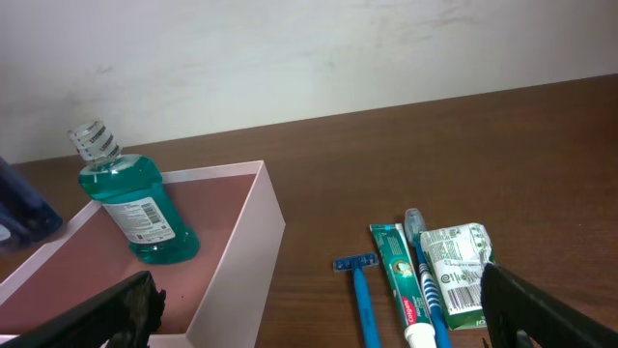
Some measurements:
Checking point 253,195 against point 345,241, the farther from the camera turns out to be point 345,241.
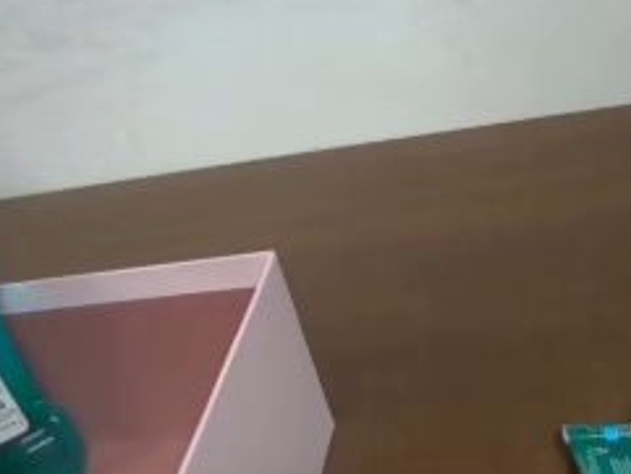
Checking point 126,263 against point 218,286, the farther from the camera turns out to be point 126,263.
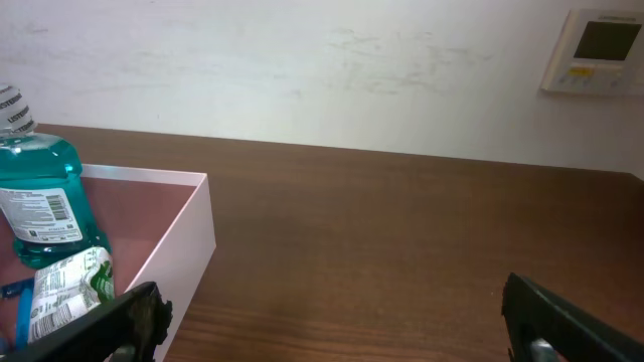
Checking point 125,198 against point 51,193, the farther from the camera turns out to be point 125,198.
